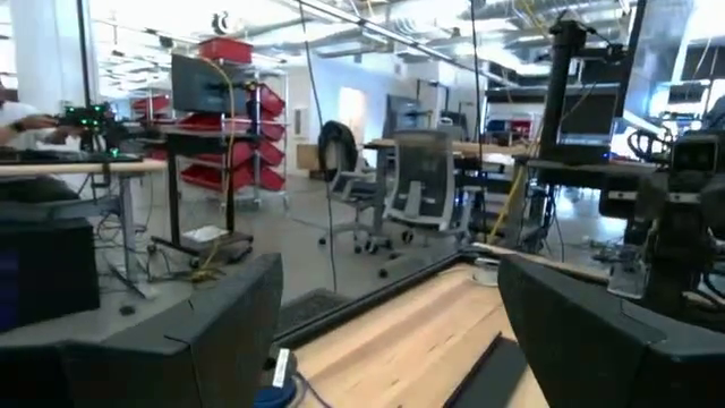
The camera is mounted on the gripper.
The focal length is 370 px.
Depth of point (215,176) minus depth of point (66,124)?
(A) 1.42 m
(B) 2.15 m
(C) 0.62 m
(D) 0.94 m
A
Depth of point (62,246) minus depth of point (467,275)?
(A) 1.84 m
(B) 1.28 m
B
Depth of point (357,249) minus depth of point (53,132)?
(A) 0.90 m
(B) 1.97 m
A
Report the depth value at point (436,139).
(A) 2.62 m
(B) 9.30 m
(C) 4.94 m
(D) 17.51 m
A
I'm wondering how far point (62,246) is from point (215,176).
(A) 1.03 m
(B) 1.60 m
B
